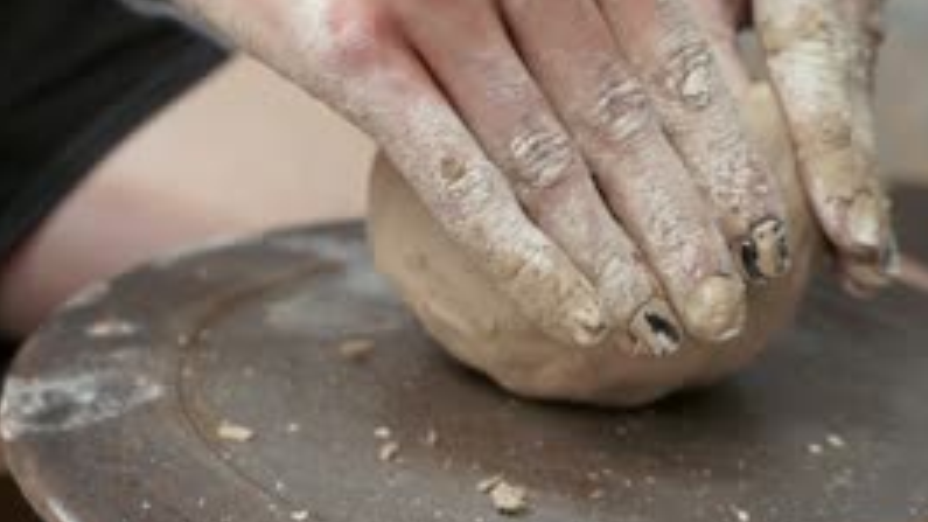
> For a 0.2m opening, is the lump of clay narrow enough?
yes
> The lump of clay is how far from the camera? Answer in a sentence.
I'd say 0.839m.
